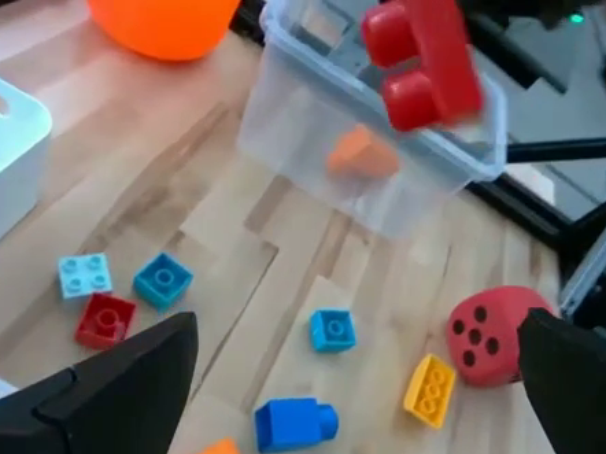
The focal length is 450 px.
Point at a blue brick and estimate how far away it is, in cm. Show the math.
Pixel: (298, 420)
Edge pixels: (255, 428), (337, 420)
Size in the image = √((337 - 255)² + (428 - 420)²) = 82 px
True size ≈ 6.1 cm
Depth = focal length · true size / size in the image = 450 · 6.1 / 82 = 33.5 cm
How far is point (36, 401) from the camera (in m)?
0.064
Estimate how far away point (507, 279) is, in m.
0.575
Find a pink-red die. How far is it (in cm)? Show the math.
Pixel: (490, 314)
Edge pixels: (467, 383), (513, 287)
Size in the image = √((513 - 467)² + (383 - 287)²) = 106 px
True size ≈ 10.6 cm
Depth = focal length · true size / size in the image = 450 · 10.6 / 106 = 45.0 cm
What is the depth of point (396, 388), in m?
0.409
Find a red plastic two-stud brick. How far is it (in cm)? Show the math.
Pixel: (108, 314)
Edge pixels: (82, 315), (126, 330)
Size in the image = √((126 - 82)² + (330 - 315)²) = 46 px
True size ≈ 3.1 cm
Depth = focal length · true size / size in the image = 450 · 3.1 / 46 = 30.3 cm
